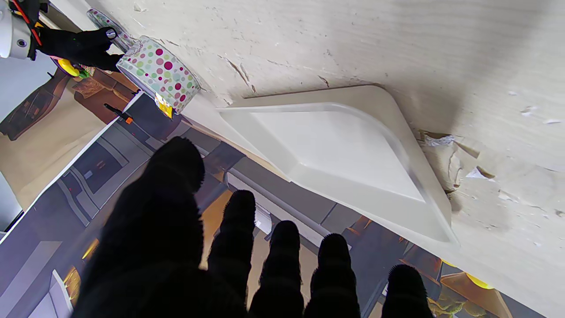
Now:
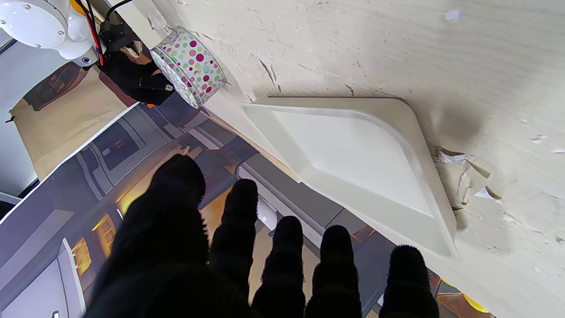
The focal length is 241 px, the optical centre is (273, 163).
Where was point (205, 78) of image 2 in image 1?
[177, 87]
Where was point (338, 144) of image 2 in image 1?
[322, 139]
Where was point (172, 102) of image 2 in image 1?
[151, 115]
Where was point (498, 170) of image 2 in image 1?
[488, 148]
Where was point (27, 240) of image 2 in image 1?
[15, 277]
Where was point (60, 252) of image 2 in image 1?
[51, 285]
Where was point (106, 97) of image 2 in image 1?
[84, 118]
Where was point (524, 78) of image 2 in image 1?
[507, 46]
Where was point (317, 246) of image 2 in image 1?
[314, 245]
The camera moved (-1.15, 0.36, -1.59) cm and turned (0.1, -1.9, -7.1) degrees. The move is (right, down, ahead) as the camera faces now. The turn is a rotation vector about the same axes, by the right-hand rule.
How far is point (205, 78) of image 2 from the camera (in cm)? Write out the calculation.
Match in image 1: (177, 87)
Lens distortion: small
Without the rotation = (177, 87) rotated by (-0.1, 1.9, 7.1) degrees = (196, 78)
Parallax in x = 196 - 205 = -9 px, too small to triangulate
Depth: about 45.4 cm
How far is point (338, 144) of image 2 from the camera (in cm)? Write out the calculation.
Match in image 1: (322, 139)
Lens distortion: small
Without the rotation = (322, 139) rotated by (-0.1, 1.9, 7.1) degrees = (333, 146)
Parallax in x = 333 - 338 = -5 px, too small to triangulate
Depth: about 33.2 cm
